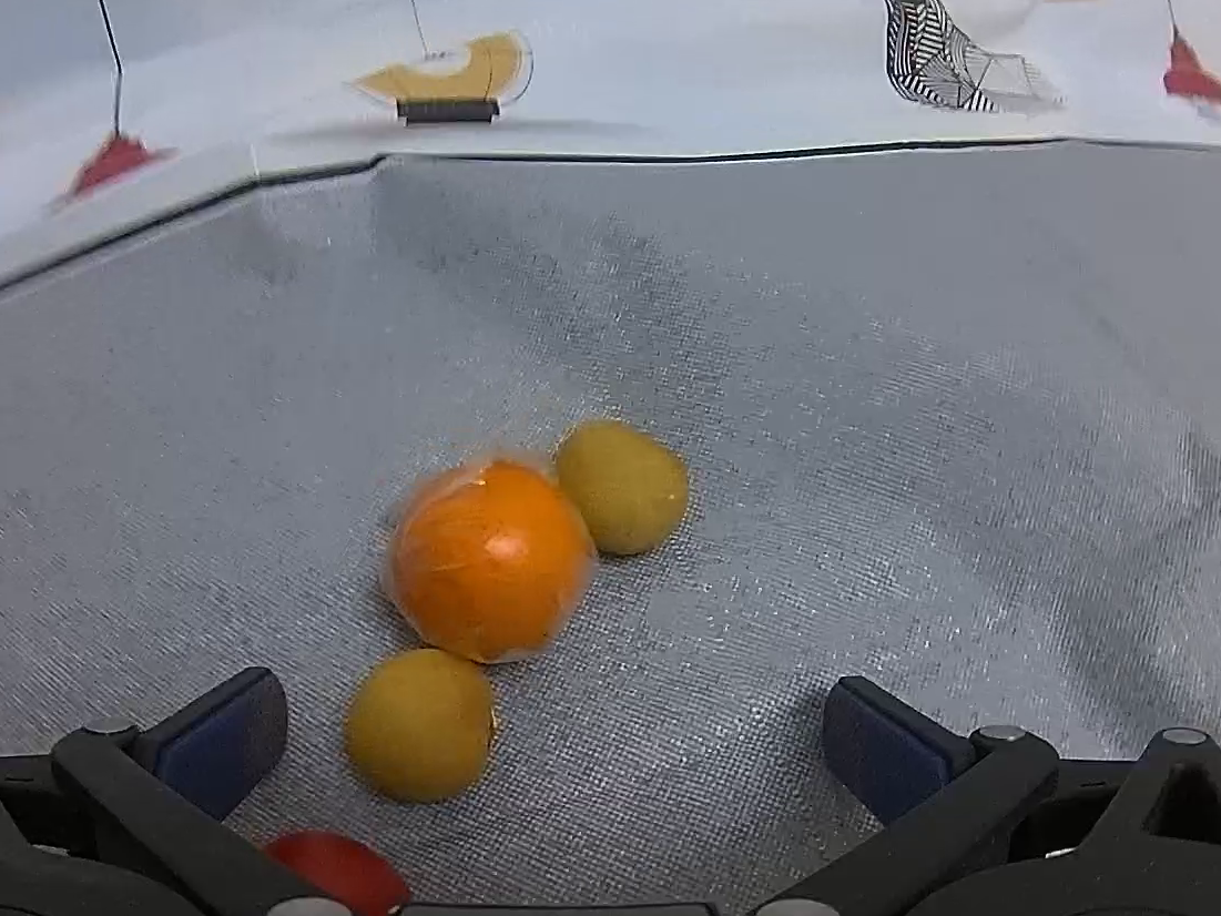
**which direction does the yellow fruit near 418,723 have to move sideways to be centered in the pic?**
right

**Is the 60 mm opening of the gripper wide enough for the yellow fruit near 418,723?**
yes

